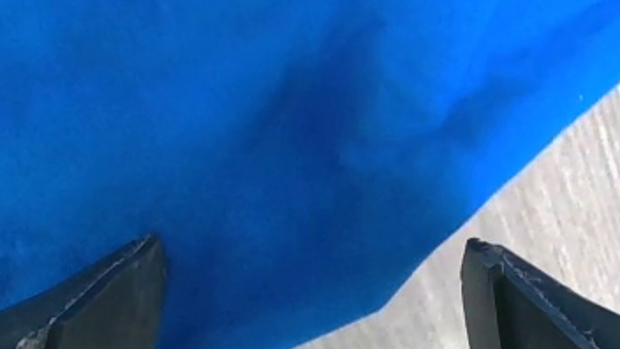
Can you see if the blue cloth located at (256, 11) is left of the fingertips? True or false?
true
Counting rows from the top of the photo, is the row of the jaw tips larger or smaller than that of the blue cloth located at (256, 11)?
larger
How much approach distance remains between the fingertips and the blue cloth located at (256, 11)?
~4.1 cm
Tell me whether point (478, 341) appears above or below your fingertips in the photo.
below
